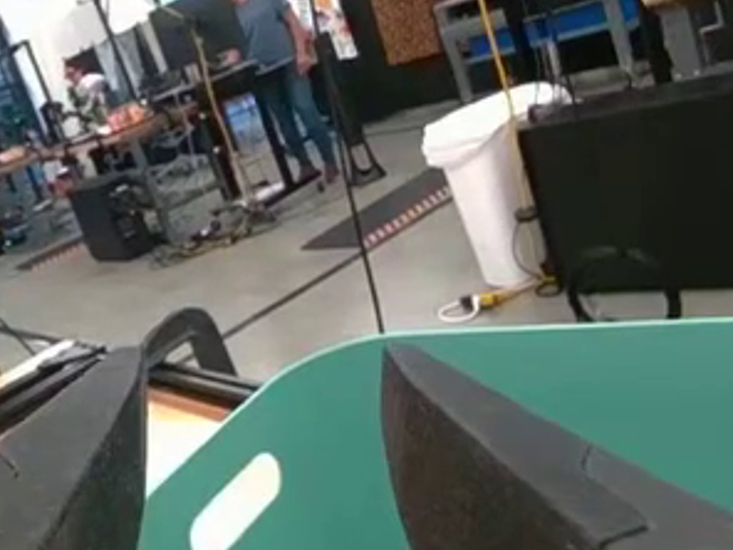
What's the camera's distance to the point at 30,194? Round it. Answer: 5.1 meters.
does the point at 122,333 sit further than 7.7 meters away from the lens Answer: No.
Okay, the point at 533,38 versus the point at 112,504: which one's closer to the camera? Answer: The point at 112,504.
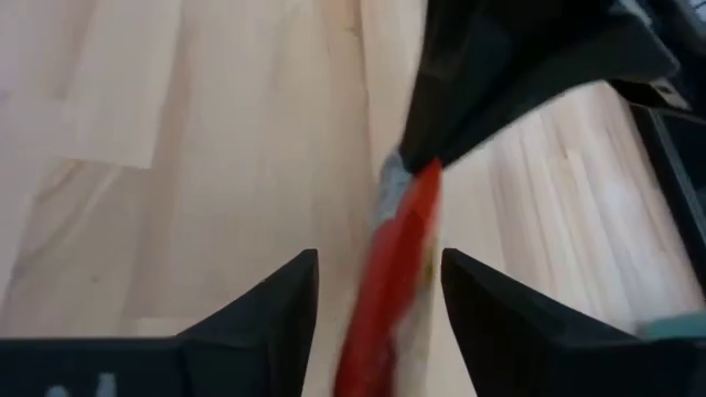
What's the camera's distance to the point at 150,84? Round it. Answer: 0.2 meters.
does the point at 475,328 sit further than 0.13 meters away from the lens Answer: No.
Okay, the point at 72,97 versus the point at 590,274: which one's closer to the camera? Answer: The point at 72,97.
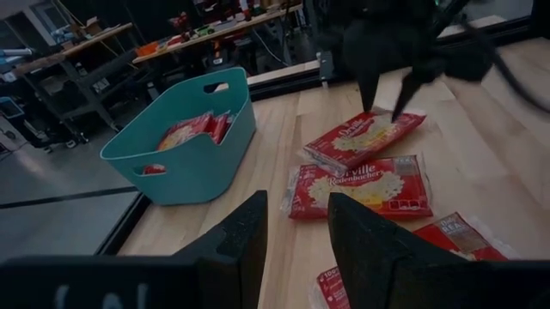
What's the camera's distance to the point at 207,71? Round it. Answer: 2.9 meters.
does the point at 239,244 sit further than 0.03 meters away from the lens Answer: Yes.
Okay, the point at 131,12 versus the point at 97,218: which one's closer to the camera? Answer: The point at 97,218.
